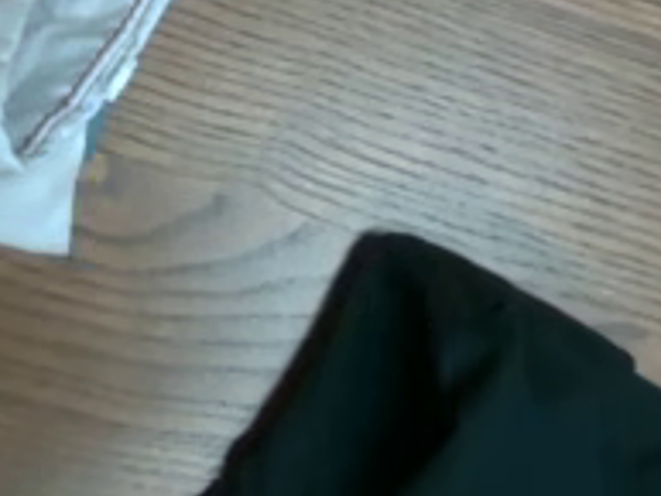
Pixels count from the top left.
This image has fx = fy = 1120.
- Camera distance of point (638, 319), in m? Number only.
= 0.390
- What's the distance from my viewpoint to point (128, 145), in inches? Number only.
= 14.0
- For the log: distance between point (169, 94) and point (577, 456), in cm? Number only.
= 17.7
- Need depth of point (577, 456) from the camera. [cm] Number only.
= 37.7
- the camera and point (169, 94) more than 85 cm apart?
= No
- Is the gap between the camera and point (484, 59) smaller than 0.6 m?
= Yes
